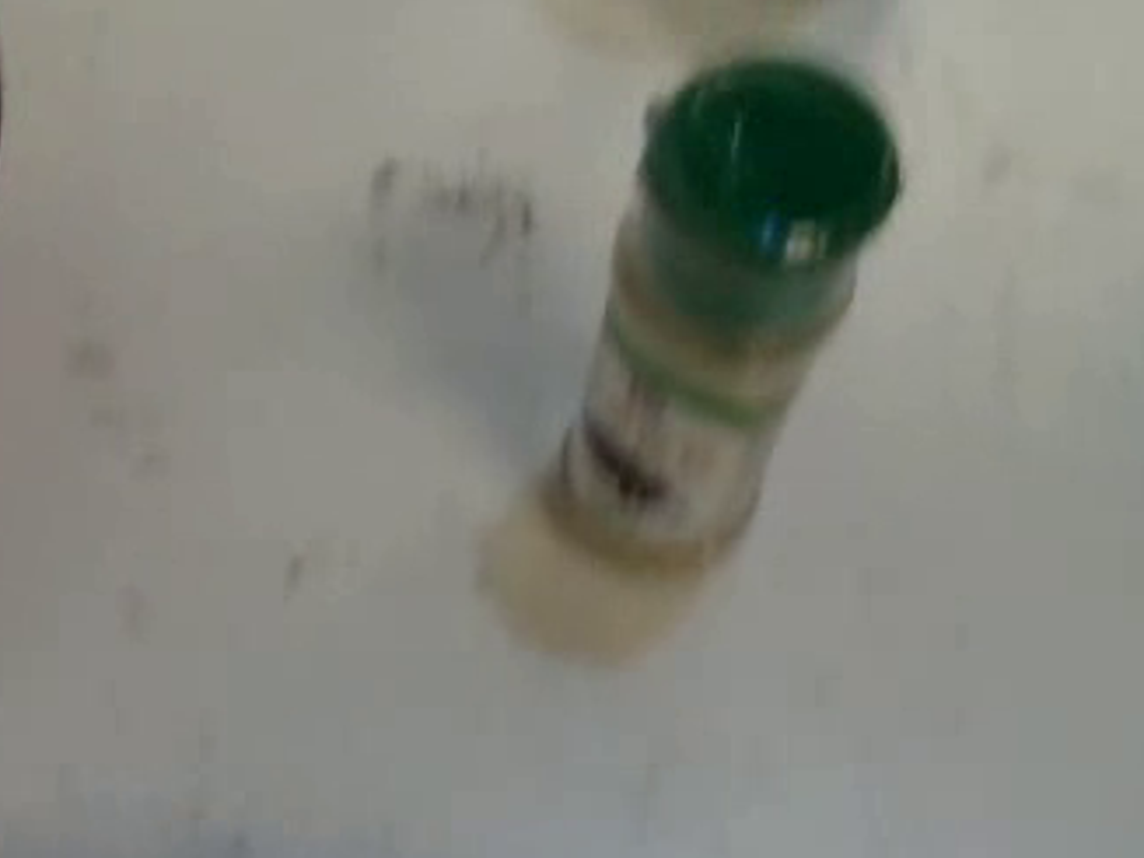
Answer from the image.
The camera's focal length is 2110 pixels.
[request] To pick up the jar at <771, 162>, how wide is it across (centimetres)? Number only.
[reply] 3.5
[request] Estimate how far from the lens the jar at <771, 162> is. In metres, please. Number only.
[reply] 0.316
